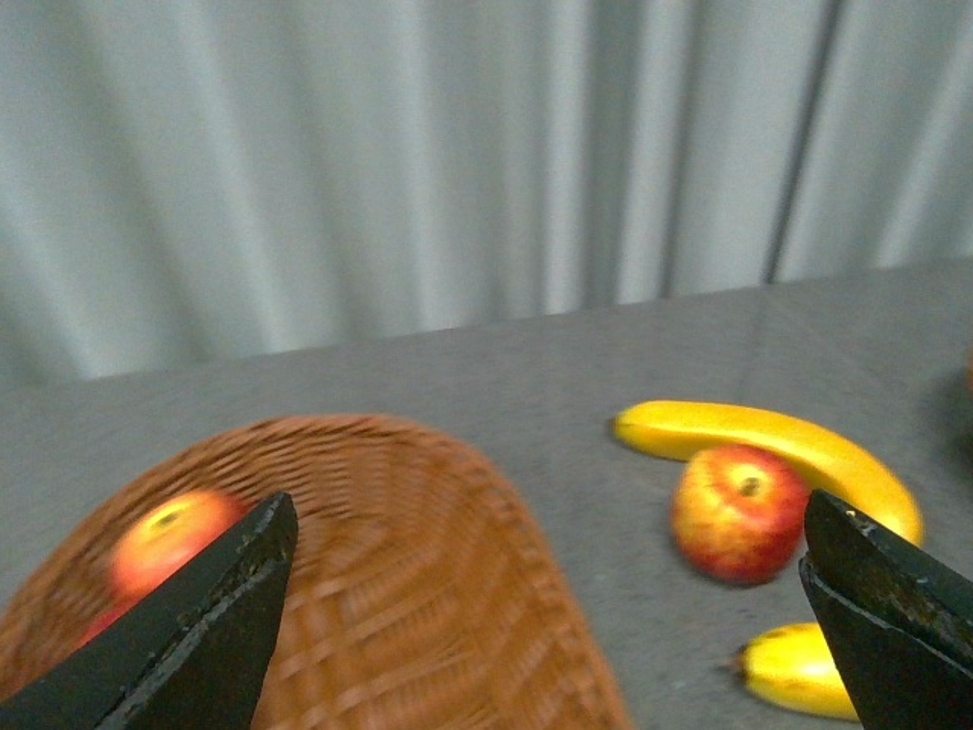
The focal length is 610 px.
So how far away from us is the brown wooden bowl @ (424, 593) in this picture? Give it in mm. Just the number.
323
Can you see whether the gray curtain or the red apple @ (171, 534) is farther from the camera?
gray curtain
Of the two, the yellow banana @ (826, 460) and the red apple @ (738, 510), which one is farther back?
yellow banana
